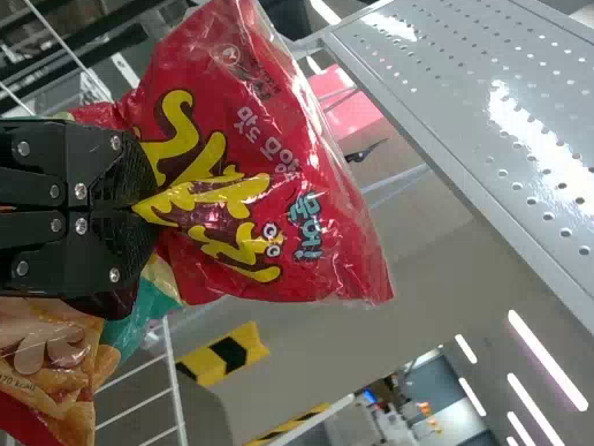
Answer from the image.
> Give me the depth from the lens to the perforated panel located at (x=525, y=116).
approximately 35.2 centimetres
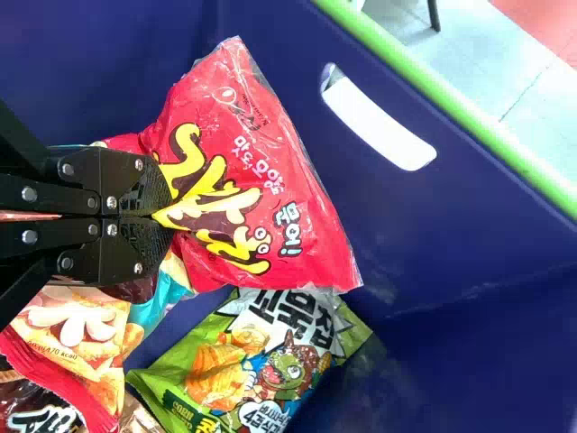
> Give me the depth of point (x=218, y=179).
approximately 20.7 centimetres
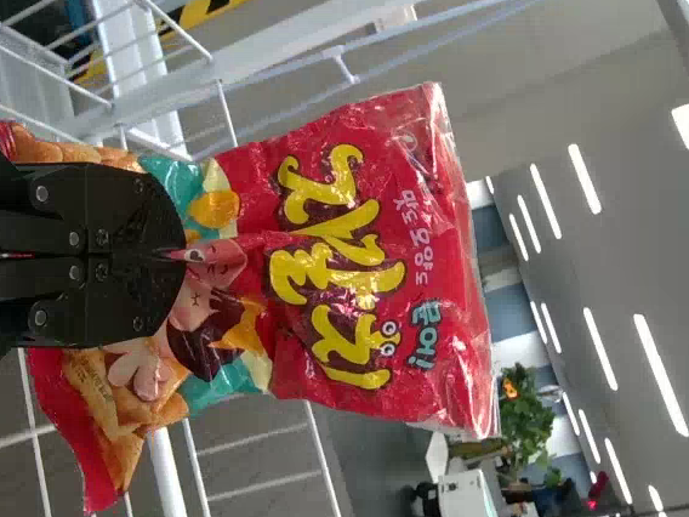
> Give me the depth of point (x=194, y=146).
approximately 148.9 centimetres
